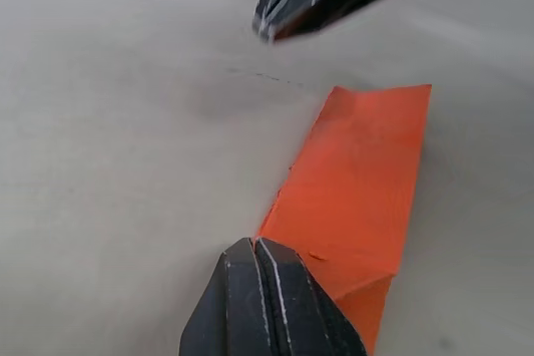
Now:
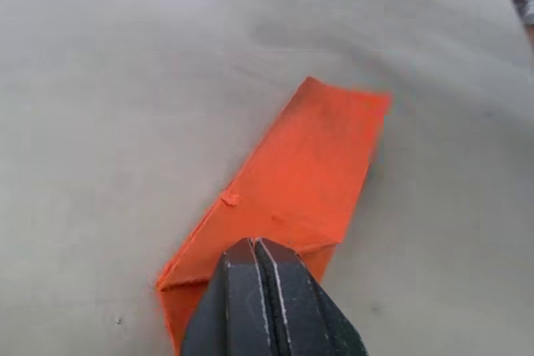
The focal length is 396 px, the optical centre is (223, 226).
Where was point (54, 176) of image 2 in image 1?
[57, 209]
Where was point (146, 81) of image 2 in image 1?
[148, 83]
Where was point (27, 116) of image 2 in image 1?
[21, 142]
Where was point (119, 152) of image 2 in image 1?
[126, 171]
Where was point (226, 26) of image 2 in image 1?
[230, 8]
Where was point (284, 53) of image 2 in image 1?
hidden
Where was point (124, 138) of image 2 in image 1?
[130, 154]
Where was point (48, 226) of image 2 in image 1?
[55, 269]
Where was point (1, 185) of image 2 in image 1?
out of view
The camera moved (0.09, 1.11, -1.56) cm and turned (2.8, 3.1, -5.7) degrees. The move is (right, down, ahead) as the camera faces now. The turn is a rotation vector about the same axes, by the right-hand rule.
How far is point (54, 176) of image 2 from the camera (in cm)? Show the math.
In image 1: (57, 209)
Lens distortion: small
Corrected for the turn = (57, 209) rotated by (-2.8, -3.1, 5.7) degrees = (33, 210)
Disparity in y = 210 − 176 = 34 px
Pixels from centre = 210 − 226 = -16 px
Depth = (focal length × move down − pixels from centre × move ahead) ÷ disparity = (396 × 1.11 − (-16) × (-1.56)) ÷ 34 = (439.56 − 24.96) ÷ 34 = 414.6 ÷ 34 = 12.2 cm
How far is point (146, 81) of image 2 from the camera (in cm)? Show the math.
In image 1: (148, 83)
Lens distortion: small
Corrected for the turn = (148, 83) rotated by (-2.8, -3.1, 5.7) degrees = (141, 95)
Disparity in y = 95 − 81 = 14 px
Pixels from centre = 95 − 226 = -131 px
Depth = (focal length × move down − pixels from centre × move ahead) ÷ disparity = (396 × 1.11 − (-131) × (-1.56)) ÷ 14 = (439.56 − 204.36) ÷ 14 = 235.2 ÷ 14 = 16.8 cm
